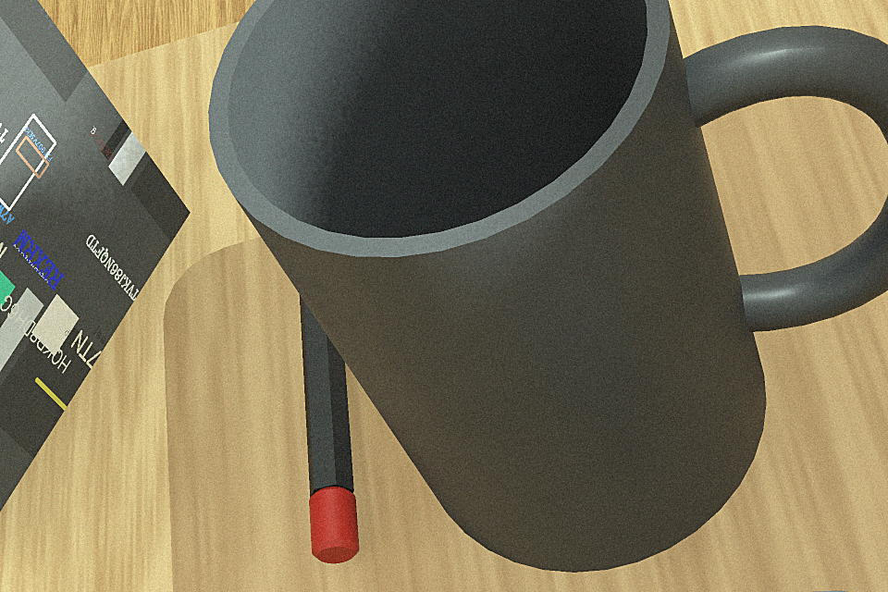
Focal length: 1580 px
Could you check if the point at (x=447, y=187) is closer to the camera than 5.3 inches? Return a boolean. False
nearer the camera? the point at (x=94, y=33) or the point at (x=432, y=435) The point at (x=432, y=435).
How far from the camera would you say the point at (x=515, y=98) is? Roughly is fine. 11 inches.
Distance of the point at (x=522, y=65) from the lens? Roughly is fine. 10 inches.
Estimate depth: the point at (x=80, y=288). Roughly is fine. 13 inches.
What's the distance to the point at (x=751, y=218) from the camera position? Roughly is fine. 12 inches.
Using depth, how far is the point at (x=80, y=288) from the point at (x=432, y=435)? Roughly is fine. 5 inches.
